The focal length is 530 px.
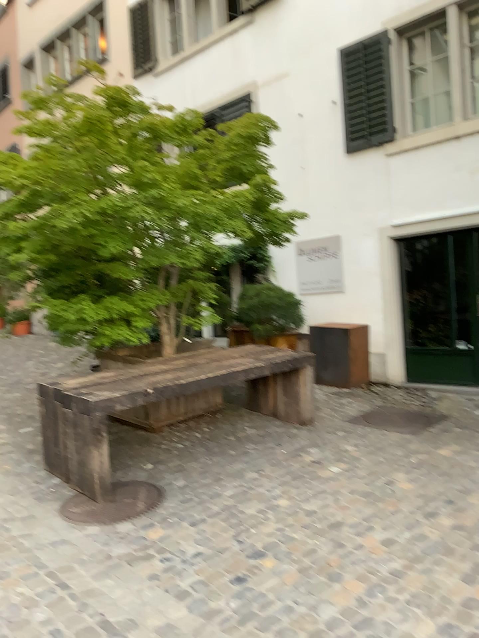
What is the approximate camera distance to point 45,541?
3217 mm

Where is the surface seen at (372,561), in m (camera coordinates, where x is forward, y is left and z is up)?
(2.85, -0.70, -1.31)

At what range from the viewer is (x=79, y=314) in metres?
4.52

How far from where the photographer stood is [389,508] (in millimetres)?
3459

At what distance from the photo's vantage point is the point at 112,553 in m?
3.05

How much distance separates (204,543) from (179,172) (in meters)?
2.97

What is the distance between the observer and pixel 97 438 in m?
3.81

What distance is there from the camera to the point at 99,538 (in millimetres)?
3230

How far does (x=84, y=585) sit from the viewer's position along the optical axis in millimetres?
2725

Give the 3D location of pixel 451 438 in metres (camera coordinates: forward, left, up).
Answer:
(4.79, -1.90, -1.09)

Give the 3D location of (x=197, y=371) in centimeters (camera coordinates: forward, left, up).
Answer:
(462, 38, -47)

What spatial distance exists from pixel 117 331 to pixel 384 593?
3.10 meters

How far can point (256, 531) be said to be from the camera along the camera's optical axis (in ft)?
10.6

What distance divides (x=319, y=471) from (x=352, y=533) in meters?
0.99

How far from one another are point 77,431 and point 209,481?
3.45 feet

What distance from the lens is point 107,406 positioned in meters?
3.87

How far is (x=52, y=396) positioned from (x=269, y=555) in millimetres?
2171
